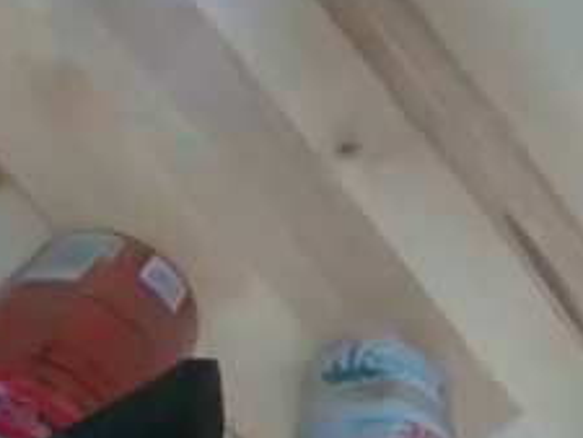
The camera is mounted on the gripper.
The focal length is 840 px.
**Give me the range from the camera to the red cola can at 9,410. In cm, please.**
Maybe 20.3 cm.

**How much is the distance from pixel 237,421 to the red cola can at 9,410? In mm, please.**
Roughly 136 mm in a straight line.

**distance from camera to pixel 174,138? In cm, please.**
The camera is 29.6 cm from pixel 174,138.

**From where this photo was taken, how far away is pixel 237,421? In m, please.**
0.327 m from the camera.

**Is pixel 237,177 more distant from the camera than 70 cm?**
Nope.

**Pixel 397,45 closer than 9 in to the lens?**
Nope.

